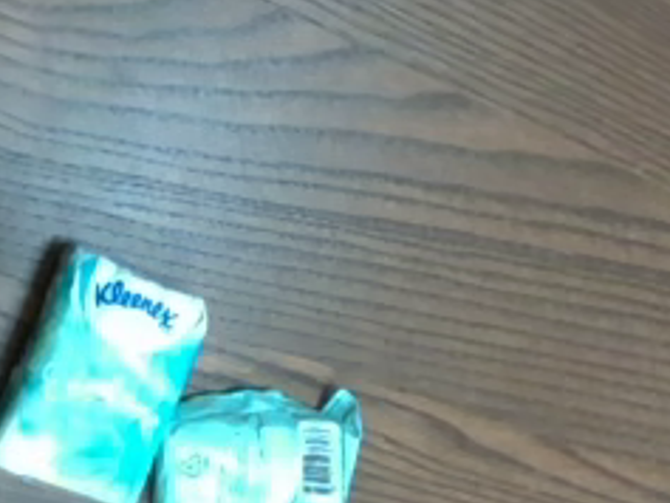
the point at column 241, row 269 depth (from camera) ... 33.9cm
distant one of the point at column 94, row 238, the point at column 575, row 137 ... the point at column 575, row 137
depth to the point at column 385, row 176 ... 36.4cm
